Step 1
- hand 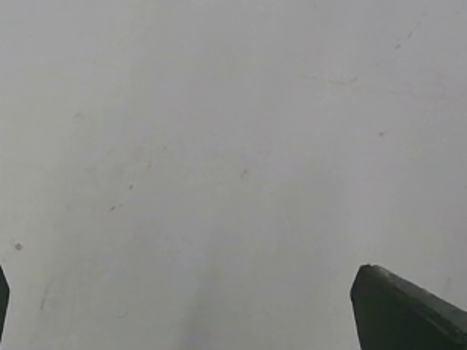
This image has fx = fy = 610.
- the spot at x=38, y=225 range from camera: 34cm
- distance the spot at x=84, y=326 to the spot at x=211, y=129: 13cm
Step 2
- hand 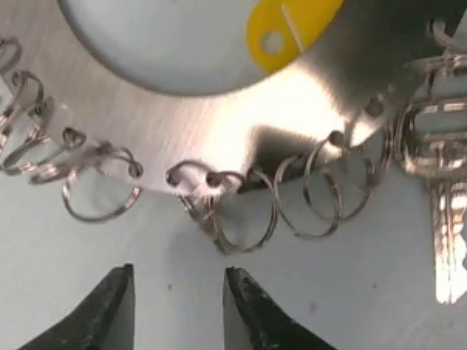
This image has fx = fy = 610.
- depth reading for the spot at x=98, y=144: 18cm
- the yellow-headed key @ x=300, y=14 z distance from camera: 17cm
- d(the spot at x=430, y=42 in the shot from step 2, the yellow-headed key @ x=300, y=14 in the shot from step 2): 3cm
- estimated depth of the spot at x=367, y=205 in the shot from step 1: 33cm
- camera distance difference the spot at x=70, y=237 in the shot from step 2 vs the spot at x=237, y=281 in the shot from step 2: 6cm
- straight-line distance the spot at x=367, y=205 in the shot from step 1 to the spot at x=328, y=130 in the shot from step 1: 5cm
